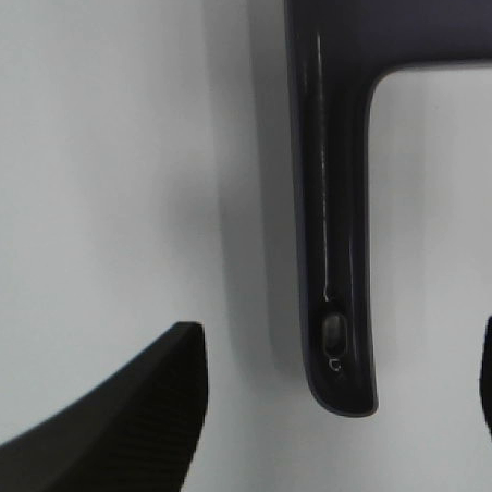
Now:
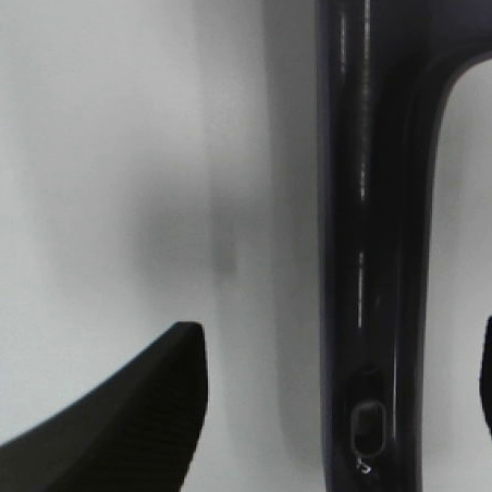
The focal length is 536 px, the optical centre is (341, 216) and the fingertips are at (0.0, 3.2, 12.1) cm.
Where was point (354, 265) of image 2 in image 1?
[319, 216]
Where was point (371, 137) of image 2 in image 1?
[326, 128]
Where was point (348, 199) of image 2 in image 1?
[311, 168]
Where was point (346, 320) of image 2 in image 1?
[315, 261]
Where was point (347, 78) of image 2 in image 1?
[308, 89]
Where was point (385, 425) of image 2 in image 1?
[347, 333]
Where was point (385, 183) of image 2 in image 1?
[334, 156]
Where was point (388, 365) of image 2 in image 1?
[347, 291]
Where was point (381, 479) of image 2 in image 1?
[346, 376]
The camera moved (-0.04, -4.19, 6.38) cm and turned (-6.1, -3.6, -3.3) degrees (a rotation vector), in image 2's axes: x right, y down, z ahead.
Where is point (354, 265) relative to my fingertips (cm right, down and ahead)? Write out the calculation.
Match in image 1: (319, 216)
Lens distortion: small
Corrected for the turn = (319, 216) rotated by (6.1, 3.6, 3.3) degrees = (354, 158)
Shift in y = 158 - 265 = -107 px
Pixels from centre = 158 - 216 = -58 px
Depth = (focal length · move down - pixels from centre · move ahead) / shift = (536 · (-4.19) - (-58) · 6.38) / (-107) = (-2245.84 - (-370.04)) / (-107) = -1875.8 / (-107) = 17.5 cm
Right of the camera = (x - centre x) · depth / focal length = (354 - 341) · 17.5 / 536 = 0.4 cm
Down from the camera = (y - centre y) · depth / focal length = (265 - 216) · 17.5 / 536 = 1.6 cm
From the fingertips = (right, down, depth) - fingertips = (0.4, 1.6, 17.5) - (0.0, 3.2, 12.1) = (0.4, -1.6, 5.4) cm
Would closing now pinch that exact spot? no
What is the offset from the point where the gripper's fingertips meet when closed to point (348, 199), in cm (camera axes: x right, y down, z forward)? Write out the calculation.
Match in image 1: (311, 168)
Lens distortion: small
Corrected for the turn = (311, 168) rotated by (6.1, 3.6, 3.3) degrees = (349, 109)
Shift in y = 109 - 199 = -90 px
Pixels from centre = 109 - 216 = -107 px
Depth = (focal length · move down - pixels from centre · move ahead) / shift = (536 · (-4.19) - (-107) · 6.38) / (-90) = (-2245.84 - (-682.66)) / (-90) = -1563.18 / (-90) = 17.4 cm
Right of the camera = (x - centre x) · depth / focal length = (348 - 341) · 17.4 / 536 = 0.2 cm
Down from the camera = (y - centre y) · depth / focal length = (199 - 216) · 17.4 / 536 = -0.6 cm
From the fingertips = (right, down, depth) - fingertips = (0.2, -0.6, 17.4) - (0.0, 3.2, 12.1) = (0.2, -3.8, 5.3) cm
Would closing now pinch that exact spot? no
